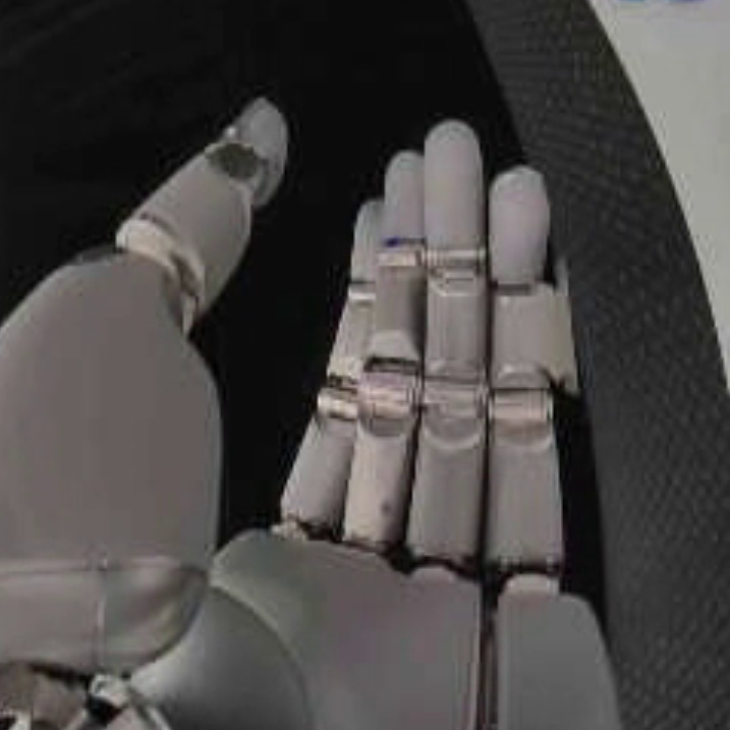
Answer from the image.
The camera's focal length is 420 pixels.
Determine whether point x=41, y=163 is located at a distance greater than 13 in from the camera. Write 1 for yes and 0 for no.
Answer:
1
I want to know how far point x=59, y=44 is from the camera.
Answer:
81.2 cm.
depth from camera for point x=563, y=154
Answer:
Somewhere near 26.8 cm.
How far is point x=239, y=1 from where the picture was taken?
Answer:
Its depth is about 77.9 cm.
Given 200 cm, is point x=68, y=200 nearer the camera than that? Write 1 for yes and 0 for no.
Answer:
1
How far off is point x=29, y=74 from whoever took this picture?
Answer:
81.1 cm, roughly.
